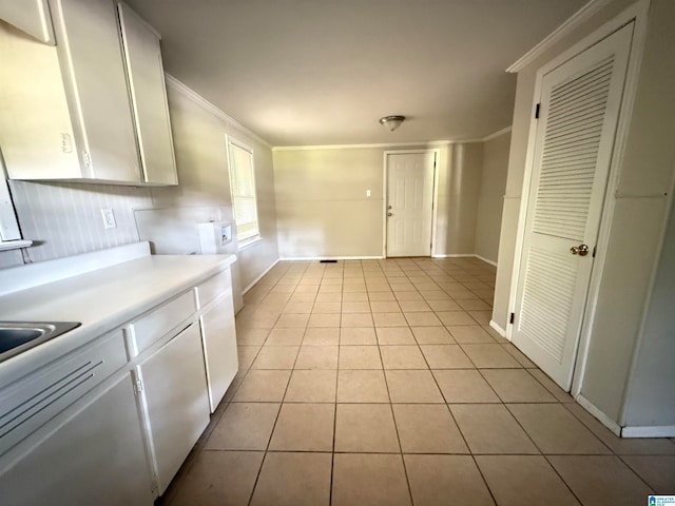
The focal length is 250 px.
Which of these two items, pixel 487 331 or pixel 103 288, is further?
pixel 487 331

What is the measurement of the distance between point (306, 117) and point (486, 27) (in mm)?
2081

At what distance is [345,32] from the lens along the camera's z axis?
157 cm

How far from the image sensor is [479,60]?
75.9 inches

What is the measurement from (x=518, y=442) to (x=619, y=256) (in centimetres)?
109

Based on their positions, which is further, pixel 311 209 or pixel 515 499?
pixel 311 209

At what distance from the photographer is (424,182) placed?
4.91 m

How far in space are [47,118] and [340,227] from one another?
4272 millimetres

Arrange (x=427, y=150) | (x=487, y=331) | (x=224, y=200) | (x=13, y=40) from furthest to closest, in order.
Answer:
(x=427, y=150)
(x=224, y=200)
(x=487, y=331)
(x=13, y=40)

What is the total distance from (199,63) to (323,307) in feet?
8.17

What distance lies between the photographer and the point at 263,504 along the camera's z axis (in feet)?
3.57

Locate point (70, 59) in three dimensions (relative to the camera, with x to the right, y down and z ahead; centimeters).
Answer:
(-111, -80, 106)

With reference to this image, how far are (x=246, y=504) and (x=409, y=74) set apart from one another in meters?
2.93

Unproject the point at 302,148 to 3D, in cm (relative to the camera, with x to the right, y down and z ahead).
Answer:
(-67, -199, 484)

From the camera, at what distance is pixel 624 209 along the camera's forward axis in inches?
50.0

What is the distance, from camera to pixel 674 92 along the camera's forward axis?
1084 mm

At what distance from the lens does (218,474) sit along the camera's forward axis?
1.21 m

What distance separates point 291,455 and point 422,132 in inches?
170

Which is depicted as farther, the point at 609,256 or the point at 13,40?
the point at 609,256

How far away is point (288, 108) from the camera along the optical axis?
2.83m

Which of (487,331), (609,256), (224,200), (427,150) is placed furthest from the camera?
(427,150)

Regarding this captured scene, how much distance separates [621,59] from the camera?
1263 millimetres

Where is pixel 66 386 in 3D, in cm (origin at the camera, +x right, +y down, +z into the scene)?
(-74, 37, 70)
